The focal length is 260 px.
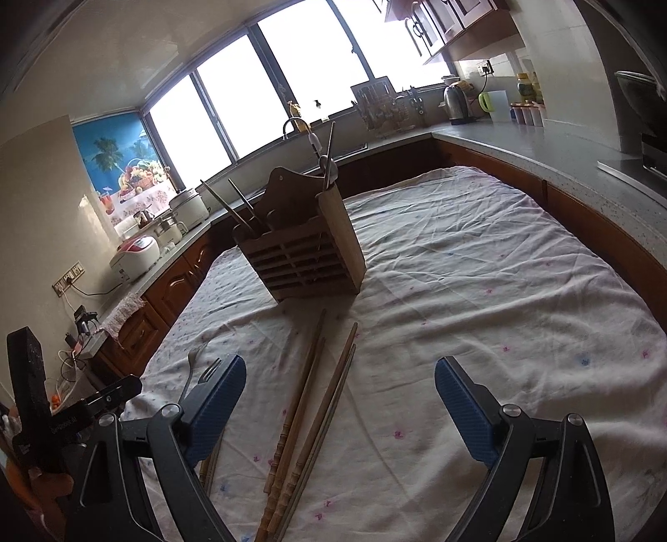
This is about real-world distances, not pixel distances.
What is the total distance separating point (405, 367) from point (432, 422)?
62 mm

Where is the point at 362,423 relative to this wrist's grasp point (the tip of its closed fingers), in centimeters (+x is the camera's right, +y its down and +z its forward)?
(1.9, 7.7, 6.1)

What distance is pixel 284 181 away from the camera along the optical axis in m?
0.334

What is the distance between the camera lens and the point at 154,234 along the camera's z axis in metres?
1.378

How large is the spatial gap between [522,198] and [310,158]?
1.673 metres

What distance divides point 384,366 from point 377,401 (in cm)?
3.8

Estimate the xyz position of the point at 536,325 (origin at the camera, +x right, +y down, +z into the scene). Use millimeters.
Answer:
(182, 36, 184)

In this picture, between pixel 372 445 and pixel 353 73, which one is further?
pixel 353 73

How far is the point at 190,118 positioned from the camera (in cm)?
168.0

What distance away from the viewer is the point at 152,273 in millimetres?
1068

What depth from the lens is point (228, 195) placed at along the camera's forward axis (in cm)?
198.0

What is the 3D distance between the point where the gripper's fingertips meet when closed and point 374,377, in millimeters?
111

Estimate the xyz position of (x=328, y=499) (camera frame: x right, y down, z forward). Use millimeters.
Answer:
(-8, 160, 143)

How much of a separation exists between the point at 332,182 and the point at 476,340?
0.831 feet

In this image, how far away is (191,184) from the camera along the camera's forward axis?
2071mm

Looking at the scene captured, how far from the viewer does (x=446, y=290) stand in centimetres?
27.4

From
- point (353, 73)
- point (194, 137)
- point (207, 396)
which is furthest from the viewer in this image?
point (194, 137)

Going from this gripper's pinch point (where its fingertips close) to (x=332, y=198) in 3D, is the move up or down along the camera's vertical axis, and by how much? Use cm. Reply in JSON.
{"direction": "up", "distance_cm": 14.5}

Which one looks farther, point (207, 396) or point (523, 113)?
point (523, 113)

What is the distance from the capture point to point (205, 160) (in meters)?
1.933

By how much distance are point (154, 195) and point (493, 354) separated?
2.506 meters

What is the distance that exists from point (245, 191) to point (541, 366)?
2.196 m

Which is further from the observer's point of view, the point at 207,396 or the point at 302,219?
the point at 302,219

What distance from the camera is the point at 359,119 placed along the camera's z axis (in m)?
1.518

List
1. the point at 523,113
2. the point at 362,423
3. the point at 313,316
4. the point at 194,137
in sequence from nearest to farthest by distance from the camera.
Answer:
the point at 362,423 < the point at 313,316 < the point at 523,113 < the point at 194,137

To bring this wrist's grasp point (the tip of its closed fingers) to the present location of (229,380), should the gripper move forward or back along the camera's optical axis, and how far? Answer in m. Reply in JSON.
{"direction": "back", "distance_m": 0.034}

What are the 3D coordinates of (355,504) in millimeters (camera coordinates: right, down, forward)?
(12, 156, 134)
